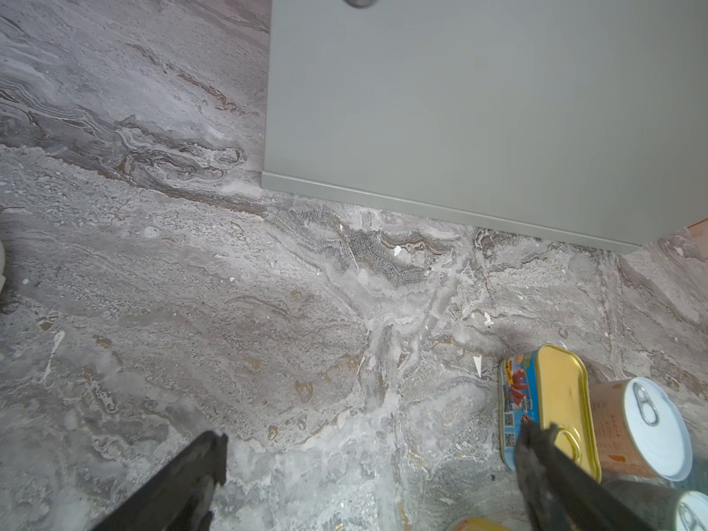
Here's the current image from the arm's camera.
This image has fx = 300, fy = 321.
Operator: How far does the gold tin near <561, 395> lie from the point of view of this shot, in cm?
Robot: 23.8
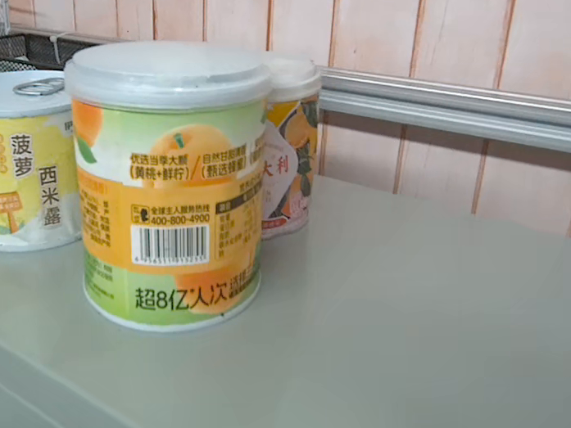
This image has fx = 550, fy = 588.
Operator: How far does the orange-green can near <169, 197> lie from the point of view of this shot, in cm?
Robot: 18.2
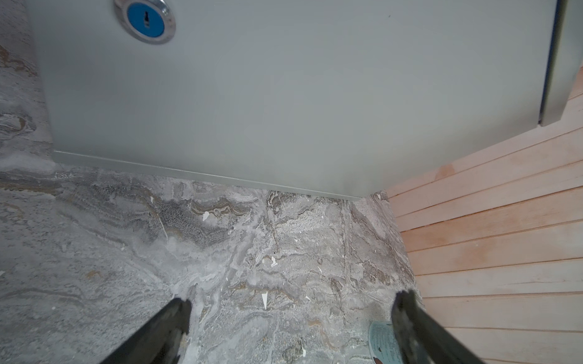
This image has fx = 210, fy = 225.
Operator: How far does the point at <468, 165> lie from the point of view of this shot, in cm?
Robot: 63.5
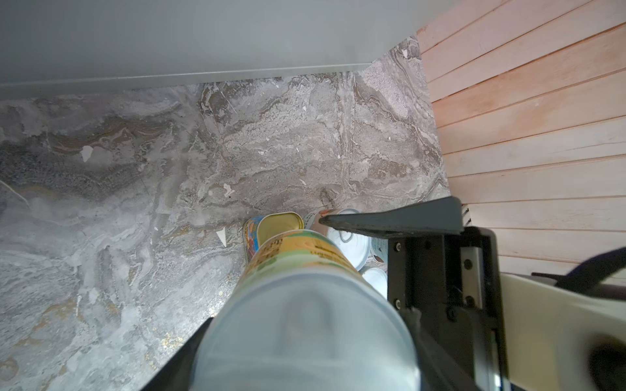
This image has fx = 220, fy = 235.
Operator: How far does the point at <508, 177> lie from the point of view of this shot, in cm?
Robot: 52.8
